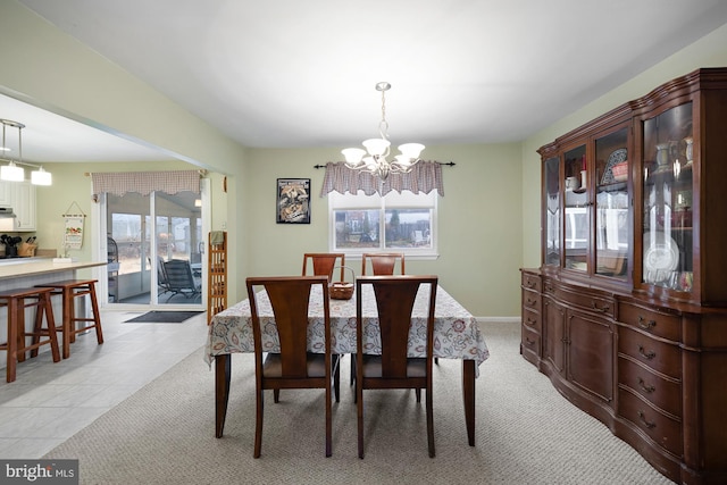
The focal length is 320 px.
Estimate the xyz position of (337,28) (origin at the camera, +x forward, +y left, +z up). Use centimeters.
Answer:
(187, 15, 125)

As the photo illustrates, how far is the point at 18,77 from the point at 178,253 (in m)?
3.87

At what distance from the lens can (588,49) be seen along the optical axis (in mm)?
2102

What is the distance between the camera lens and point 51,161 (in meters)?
5.09

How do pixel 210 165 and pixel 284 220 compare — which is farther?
pixel 284 220

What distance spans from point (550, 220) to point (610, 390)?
148 centimetres

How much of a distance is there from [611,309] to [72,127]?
5247 mm

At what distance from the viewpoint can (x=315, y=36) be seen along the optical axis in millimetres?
1944

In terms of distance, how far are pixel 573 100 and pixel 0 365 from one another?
5861 millimetres

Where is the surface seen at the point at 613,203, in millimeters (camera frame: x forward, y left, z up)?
(2217, -1743, 269)

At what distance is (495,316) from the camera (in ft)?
14.5

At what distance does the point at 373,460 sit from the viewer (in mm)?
1770

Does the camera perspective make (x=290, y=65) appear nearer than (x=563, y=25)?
No

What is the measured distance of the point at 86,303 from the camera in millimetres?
4426

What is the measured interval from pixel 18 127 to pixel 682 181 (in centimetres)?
586

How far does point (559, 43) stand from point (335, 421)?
9.37 ft

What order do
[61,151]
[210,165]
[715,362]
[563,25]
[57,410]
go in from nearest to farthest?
[715,362], [563,25], [57,410], [210,165], [61,151]

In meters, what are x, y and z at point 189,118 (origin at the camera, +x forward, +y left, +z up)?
(3.21, 1.75, 1.25)

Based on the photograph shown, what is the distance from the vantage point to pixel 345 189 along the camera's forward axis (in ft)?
14.3

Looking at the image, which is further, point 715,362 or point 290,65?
point 290,65

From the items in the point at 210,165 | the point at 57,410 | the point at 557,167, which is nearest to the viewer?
the point at 57,410

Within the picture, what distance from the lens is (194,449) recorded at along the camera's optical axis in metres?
1.85

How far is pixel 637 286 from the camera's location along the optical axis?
193 cm
